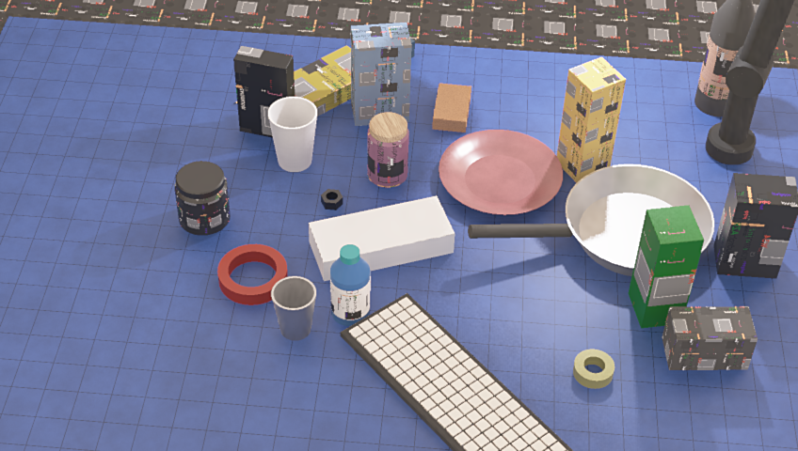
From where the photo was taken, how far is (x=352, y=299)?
79.05 inches

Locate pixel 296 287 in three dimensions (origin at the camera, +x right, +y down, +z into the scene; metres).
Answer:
(-0.154, 0.093, 2.020)

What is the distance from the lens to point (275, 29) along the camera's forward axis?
411.1 centimetres

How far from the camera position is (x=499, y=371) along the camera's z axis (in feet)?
6.550

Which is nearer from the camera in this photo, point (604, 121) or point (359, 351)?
point (359, 351)

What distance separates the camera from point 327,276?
2.111 m

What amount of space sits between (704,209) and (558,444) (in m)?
0.531

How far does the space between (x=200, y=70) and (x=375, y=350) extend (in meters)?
0.749

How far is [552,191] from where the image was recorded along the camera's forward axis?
2.241 meters

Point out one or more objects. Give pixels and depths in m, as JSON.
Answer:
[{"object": "box", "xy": [385, 235], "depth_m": 2.127}]

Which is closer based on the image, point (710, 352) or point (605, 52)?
point (710, 352)

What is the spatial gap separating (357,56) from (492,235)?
0.403m

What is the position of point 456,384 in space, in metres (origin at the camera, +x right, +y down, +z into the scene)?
(0.084, 0.233, 1.956)

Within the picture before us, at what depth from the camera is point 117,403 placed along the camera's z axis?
1942mm

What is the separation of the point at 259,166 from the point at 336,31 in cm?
188.0

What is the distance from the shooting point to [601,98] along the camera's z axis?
7.085 feet

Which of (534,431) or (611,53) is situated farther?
(611,53)

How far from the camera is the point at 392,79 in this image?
2311 millimetres
